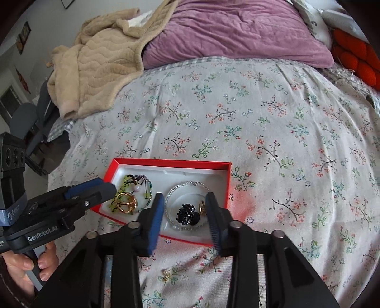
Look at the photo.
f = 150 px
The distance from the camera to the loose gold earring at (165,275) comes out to 14.6 centimeters.
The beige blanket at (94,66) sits 52.3 centimeters from the camera.
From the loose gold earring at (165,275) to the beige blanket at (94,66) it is 85.4 centimeters.
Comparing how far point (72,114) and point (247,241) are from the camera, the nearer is point (247,241).
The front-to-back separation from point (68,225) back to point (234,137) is 14.7 centimeters.
